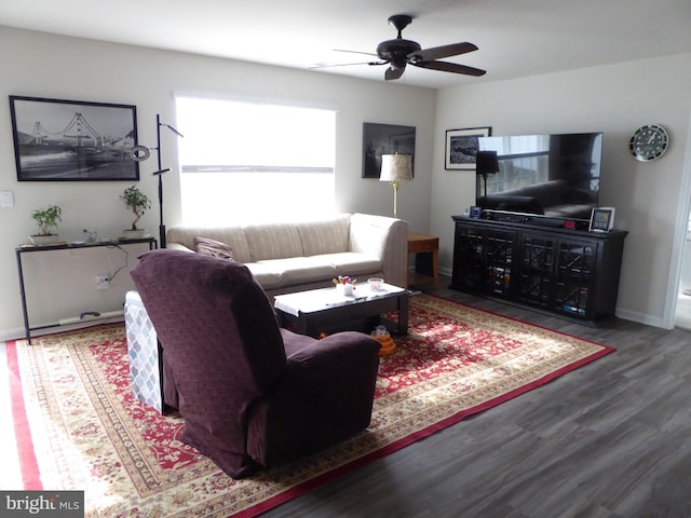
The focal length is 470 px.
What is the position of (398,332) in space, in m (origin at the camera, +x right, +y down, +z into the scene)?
(0.45, 0.62, 3.95)

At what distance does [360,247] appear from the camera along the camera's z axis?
5102 millimetres

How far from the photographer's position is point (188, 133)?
4.48 m

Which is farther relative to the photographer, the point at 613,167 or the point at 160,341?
the point at 613,167

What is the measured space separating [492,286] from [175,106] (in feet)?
12.1

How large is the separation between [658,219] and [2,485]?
5.00 m

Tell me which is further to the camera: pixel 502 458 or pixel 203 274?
pixel 502 458

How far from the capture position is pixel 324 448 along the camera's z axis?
231 cm

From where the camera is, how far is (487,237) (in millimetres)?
5086

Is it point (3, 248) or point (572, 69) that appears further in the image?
point (572, 69)

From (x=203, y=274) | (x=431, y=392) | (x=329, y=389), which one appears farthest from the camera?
(x=431, y=392)

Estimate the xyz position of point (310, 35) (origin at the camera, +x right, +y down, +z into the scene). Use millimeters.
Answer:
(-269, -1715, 3607)

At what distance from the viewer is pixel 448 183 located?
242 inches

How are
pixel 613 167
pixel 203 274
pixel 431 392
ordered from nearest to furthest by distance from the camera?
pixel 203 274 → pixel 431 392 → pixel 613 167

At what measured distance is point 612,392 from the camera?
3035 millimetres

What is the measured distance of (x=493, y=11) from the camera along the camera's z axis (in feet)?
9.93

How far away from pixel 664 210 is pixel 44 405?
4.97 m

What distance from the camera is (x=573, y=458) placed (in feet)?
7.63

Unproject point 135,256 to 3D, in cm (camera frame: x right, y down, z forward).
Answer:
(-188, -2, 423)

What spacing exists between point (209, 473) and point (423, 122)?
508cm

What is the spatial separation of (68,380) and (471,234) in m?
4.04

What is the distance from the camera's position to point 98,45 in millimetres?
3881

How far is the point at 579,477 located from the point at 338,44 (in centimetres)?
347
